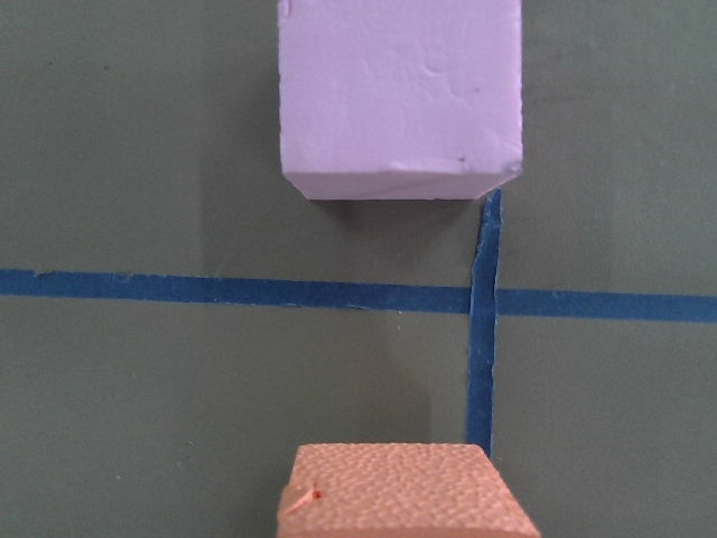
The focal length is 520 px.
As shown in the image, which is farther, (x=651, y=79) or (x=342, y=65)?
(x=651, y=79)

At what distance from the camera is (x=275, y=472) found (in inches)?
7.70

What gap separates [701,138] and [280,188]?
15.7cm

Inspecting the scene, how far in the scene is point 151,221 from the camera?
19.4 cm

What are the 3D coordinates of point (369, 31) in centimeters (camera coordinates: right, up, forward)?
(0.3, 6.2, 13.4)

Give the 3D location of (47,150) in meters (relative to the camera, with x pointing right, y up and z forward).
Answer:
(-0.116, 0.045, 0.194)

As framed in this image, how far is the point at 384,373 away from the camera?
0.194m

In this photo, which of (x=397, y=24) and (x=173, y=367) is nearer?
(x=397, y=24)

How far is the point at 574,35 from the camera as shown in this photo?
0.191 meters

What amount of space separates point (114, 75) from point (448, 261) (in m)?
0.142

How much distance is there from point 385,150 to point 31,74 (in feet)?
0.486

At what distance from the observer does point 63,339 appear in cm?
19.5

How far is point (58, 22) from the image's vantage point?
19.3 cm

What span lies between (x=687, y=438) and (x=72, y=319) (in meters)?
0.235

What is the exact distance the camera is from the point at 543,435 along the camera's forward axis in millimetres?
195

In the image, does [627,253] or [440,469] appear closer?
[440,469]

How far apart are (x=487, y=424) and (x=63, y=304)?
16.5 centimetres

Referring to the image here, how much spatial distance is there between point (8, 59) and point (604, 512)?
0.922 feet

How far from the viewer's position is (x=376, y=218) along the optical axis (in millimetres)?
193

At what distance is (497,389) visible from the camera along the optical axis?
7.65 inches

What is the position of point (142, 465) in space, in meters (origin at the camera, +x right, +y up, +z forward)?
(-0.081, -0.073, 0.196)
